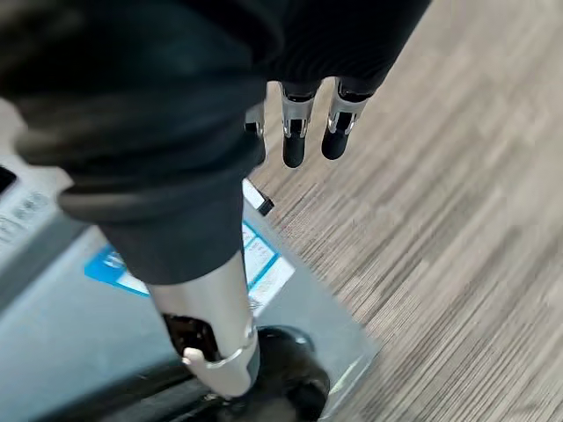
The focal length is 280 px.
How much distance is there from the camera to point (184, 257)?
0.216 ft

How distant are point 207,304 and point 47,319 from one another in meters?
0.096

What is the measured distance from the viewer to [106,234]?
6.3 centimetres

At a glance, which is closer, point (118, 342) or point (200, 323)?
point (200, 323)

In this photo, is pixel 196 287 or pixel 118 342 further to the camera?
pixel 118 342

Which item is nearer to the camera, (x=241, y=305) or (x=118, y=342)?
(x=241, y=305)

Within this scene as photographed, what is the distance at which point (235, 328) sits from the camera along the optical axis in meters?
0.083

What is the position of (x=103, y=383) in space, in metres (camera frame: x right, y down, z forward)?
(-0.088, 0.086, 0.149)

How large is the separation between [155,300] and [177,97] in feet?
0.178

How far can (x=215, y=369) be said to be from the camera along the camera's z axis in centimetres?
9.0

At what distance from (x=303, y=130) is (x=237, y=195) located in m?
0.136

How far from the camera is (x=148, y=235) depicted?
6.0cm

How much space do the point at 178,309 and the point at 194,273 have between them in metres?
0.014

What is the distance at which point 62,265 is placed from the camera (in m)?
0.118

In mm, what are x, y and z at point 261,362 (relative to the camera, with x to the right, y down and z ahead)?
(-4, 109, 217)

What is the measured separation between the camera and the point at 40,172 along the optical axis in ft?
0.323

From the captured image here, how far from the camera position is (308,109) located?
6.41 inches

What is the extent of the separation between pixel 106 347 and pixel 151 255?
0.361ft

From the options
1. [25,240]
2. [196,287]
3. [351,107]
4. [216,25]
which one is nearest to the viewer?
[216,25]

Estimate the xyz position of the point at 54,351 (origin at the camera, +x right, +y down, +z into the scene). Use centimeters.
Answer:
(-9.9, 6.0, 12.9)

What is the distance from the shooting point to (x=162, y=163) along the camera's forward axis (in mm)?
51

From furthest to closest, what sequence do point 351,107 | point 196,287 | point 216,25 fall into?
point 351,107, point 196,287, point 216,25

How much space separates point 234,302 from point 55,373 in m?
0.117
